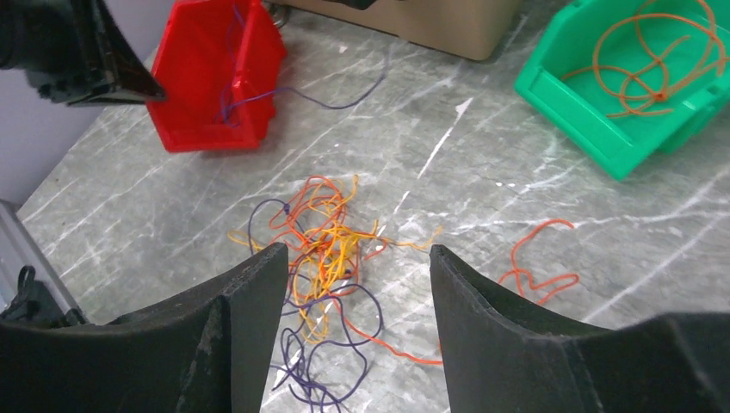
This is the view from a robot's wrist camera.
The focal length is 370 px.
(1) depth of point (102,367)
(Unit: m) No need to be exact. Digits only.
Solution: 0.05
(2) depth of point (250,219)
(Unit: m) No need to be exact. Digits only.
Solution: 0.40
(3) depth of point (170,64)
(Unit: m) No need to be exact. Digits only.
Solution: 0.40
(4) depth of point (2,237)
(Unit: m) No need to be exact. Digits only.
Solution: 0.53
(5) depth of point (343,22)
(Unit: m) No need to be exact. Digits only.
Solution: 0.47
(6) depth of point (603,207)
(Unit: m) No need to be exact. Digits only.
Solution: 0.30
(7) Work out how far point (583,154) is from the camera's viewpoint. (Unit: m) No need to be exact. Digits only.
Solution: 0.32
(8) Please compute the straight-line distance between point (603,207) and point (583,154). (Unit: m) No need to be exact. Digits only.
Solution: 0.05
